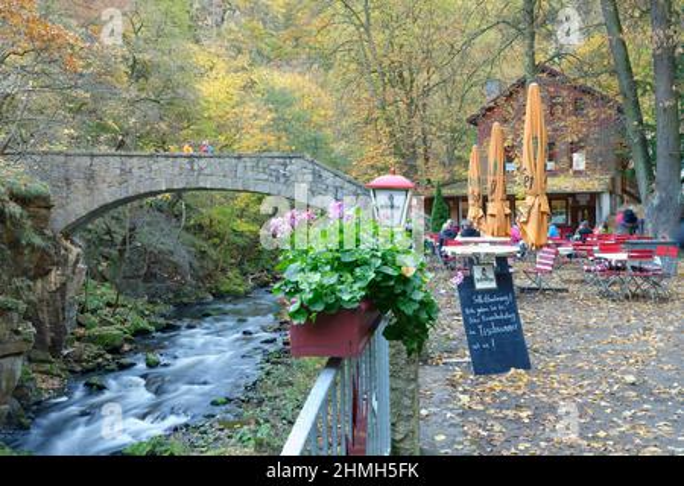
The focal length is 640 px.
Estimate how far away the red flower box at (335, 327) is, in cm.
222.3
